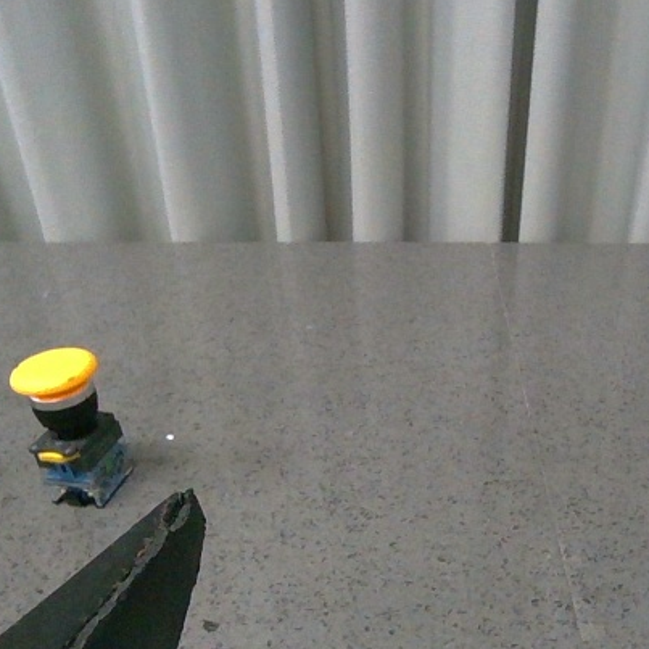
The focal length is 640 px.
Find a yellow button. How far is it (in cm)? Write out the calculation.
Location: (58, 372)
Opposite edges: (12, 374), (94, 374)
Size in pixels = 94 - 12 = 82 px
Real size ~ 3.8 cm
Distance = focal length * real size / size in pixels = 640 * 3.8 / 82 = 29.7 cm
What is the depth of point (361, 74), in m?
0.62
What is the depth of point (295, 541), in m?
0.31
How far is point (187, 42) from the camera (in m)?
0.62
